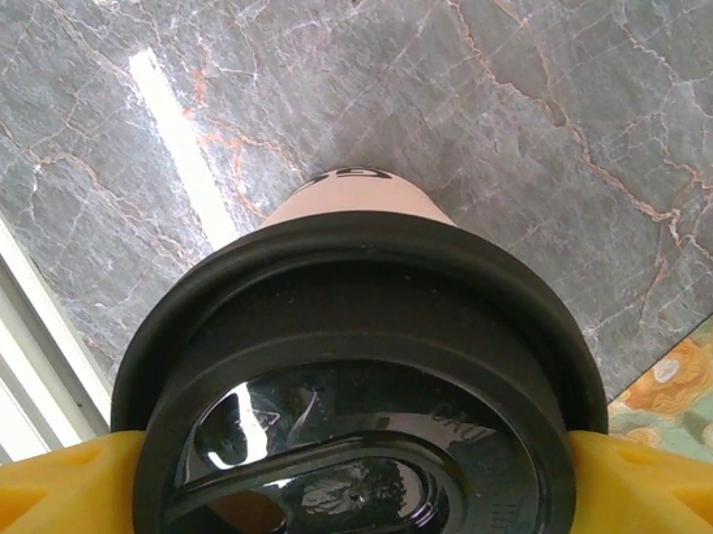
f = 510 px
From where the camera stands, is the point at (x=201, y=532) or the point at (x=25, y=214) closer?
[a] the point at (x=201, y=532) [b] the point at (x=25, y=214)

a

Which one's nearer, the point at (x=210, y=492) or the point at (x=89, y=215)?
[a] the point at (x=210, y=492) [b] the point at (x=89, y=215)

a

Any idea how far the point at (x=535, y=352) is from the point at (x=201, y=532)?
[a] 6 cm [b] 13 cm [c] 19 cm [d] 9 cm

a

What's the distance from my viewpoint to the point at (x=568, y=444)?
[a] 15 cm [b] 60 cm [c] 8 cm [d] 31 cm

c

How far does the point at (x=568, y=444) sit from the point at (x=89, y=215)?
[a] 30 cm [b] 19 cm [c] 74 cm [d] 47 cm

b

